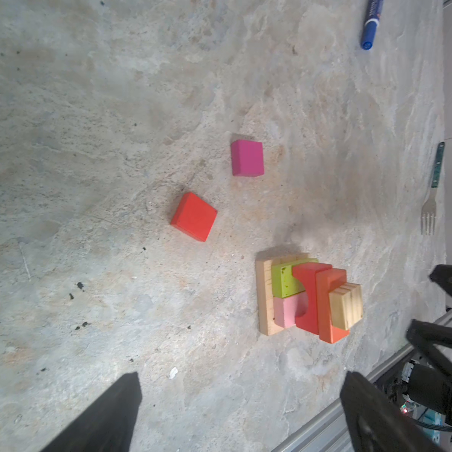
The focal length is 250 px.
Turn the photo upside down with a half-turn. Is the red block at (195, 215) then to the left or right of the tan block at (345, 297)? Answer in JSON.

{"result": "right"}

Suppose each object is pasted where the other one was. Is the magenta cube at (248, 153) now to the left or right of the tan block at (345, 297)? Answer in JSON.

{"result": "right"}

